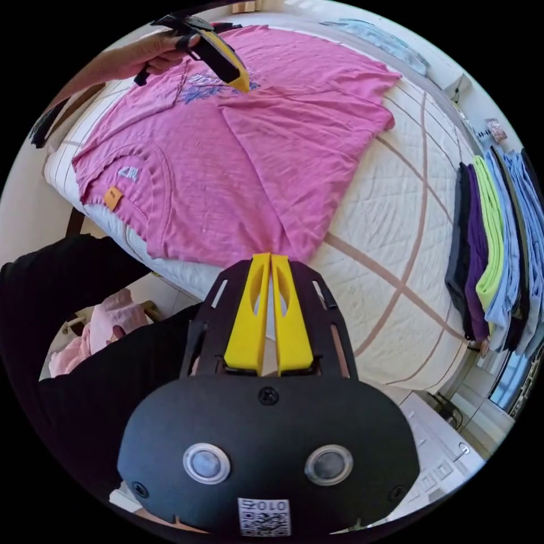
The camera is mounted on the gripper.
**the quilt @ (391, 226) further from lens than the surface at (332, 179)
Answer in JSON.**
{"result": true}

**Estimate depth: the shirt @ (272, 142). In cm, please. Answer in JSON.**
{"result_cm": 13.8}

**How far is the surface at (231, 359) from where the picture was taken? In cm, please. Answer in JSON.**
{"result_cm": 6.1}

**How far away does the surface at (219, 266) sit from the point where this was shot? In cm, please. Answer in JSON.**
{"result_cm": 16.7}

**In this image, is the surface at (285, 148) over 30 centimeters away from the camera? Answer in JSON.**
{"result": false}

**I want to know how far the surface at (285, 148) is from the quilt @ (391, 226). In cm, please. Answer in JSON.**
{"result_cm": 15.9}

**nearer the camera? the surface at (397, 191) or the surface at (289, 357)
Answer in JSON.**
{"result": "surface at (289, 357)"}

